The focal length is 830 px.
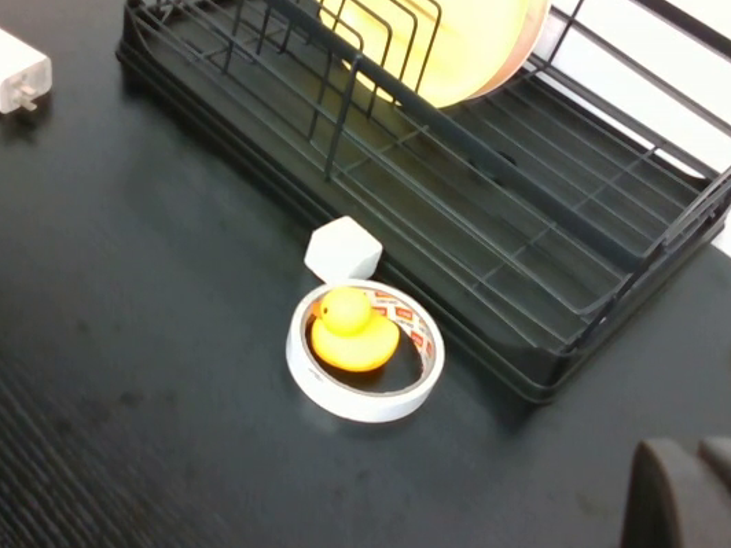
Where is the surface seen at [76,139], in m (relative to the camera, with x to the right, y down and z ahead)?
(-0.192, -0.089, 0.556)

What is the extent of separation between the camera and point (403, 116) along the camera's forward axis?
25.77 inches

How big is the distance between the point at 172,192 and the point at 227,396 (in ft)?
0.530

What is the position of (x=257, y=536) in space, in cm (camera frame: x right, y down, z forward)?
(-5.2, 12.6, 39.9)

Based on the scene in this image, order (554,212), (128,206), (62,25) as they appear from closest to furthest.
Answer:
(554,212) < (128,206) < (62,25)

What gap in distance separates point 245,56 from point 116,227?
0.211 m

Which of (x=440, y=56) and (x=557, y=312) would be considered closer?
(x=557, y=312)

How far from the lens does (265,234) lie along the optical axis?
53.9cm

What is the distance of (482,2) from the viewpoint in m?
0.605

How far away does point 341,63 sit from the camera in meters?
0.687

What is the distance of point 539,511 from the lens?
1.472 ft

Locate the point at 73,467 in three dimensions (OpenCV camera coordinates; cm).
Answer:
(-14.0, 9.3, 40.0)

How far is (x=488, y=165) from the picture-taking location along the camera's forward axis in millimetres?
455

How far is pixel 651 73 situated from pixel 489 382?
0.327 metres

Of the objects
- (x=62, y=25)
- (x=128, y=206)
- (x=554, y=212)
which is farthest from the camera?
(x=62, y=25)

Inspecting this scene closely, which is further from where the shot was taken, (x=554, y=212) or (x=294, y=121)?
(x=294, y=121)

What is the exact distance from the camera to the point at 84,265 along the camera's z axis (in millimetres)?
483

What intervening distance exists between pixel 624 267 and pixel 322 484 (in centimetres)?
18.7

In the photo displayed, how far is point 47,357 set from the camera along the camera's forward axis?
0.436 metres

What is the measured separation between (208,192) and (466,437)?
0.233 m

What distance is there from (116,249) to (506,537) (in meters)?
0.276

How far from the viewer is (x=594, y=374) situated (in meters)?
0.529

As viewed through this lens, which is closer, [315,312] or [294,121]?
[315,312]
